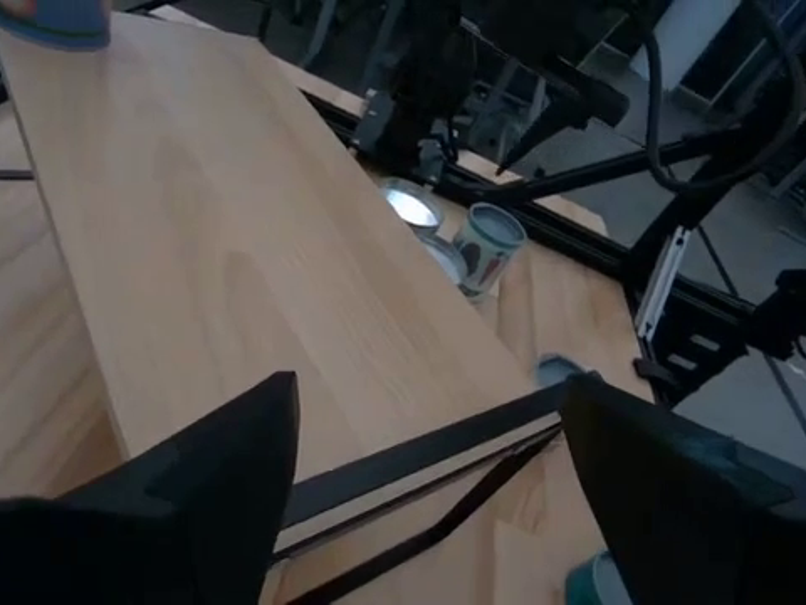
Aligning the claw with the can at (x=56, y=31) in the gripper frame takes 8.3 in left and 4.0 in up.
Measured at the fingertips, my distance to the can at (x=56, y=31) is 13.8 in.
